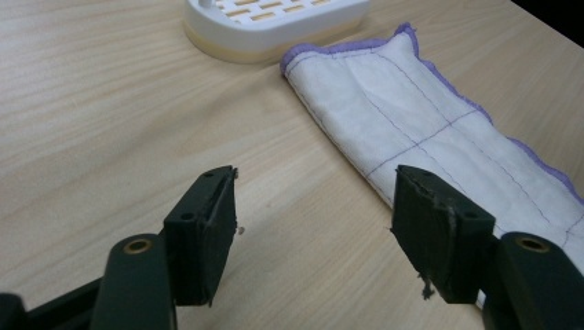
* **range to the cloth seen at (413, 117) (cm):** 19.6
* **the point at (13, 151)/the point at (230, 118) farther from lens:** point at (230, 118)
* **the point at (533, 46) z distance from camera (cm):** 35.3
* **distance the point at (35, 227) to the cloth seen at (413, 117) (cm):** 20.3
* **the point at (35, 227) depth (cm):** 11.0
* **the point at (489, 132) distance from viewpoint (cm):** 21.7
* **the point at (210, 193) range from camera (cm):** 8.0
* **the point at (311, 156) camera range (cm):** 16.7
